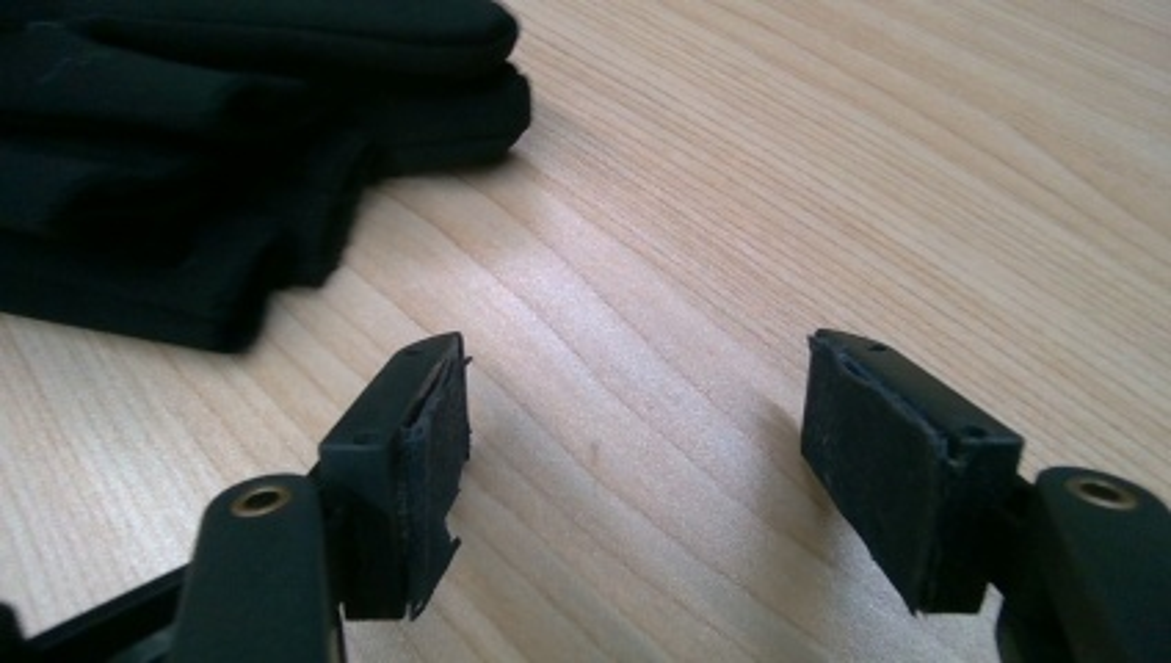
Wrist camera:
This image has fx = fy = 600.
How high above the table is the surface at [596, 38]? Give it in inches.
Its height is 0.0 inches.
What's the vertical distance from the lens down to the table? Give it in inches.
It's 4.1 inches up.
